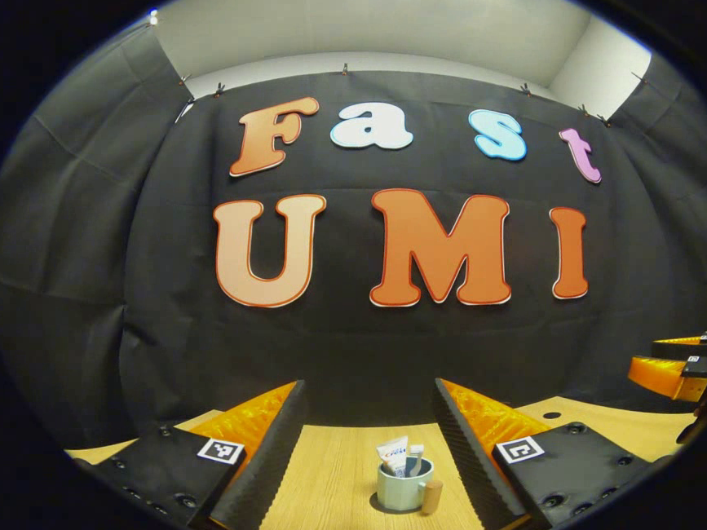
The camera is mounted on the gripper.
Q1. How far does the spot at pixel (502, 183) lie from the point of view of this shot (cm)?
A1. 62.4

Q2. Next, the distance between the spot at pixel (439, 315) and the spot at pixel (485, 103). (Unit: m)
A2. 0.865

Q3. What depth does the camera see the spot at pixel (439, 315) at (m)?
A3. 0.589

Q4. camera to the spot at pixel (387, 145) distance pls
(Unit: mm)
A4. 665

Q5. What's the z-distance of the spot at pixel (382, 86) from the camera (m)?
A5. 0.726

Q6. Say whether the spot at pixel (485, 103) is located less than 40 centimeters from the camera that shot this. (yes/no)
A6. no

